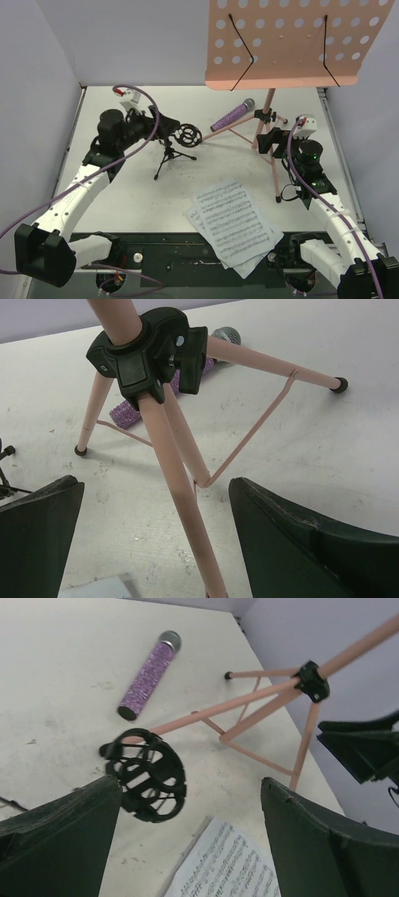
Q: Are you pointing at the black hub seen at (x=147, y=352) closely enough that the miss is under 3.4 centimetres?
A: nope
